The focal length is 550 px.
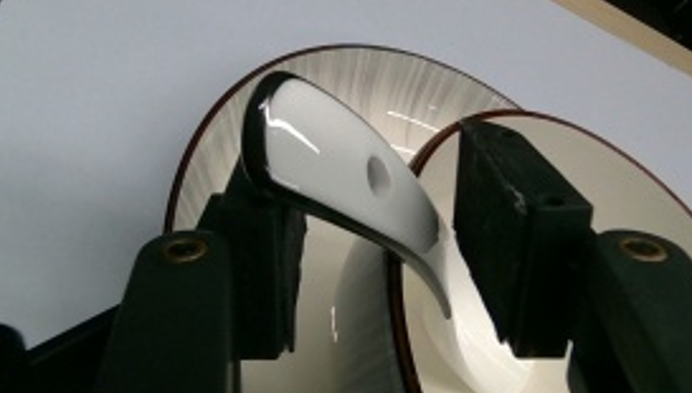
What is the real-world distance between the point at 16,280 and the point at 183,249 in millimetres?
83

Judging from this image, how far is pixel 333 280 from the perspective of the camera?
6.65 inches

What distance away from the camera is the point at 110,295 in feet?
0.47

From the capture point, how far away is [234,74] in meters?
0.20

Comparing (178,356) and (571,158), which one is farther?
(571,158)

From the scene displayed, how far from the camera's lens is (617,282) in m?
0.07

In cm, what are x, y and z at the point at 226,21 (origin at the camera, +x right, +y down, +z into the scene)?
(-4.7, -6.9, 21.4)

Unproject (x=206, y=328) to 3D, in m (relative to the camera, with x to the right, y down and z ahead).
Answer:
(-0.015, 0.014, 0.060)

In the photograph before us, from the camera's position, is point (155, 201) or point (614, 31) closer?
point (155, 201)

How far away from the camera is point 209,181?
0.481ft

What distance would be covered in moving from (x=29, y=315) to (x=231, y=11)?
13.8cm

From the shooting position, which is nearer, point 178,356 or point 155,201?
point 178,356

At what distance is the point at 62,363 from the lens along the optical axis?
6.7cm

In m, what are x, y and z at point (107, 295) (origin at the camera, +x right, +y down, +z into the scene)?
(-0.061, 0.025, 0.141)

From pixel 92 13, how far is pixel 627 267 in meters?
0.18

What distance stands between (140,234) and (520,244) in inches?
4.38

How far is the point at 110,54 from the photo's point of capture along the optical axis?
18.0 cm

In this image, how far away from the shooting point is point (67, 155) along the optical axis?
15.5 centimetres

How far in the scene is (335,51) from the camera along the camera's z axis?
18.7cm

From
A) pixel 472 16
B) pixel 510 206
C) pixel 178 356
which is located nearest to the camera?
pixel 178 356

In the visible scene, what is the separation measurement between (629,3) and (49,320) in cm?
123.4

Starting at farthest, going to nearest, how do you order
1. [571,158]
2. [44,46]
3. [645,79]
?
[645,79]
[44,46]
[571,158]

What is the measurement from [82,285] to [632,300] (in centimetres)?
12.6
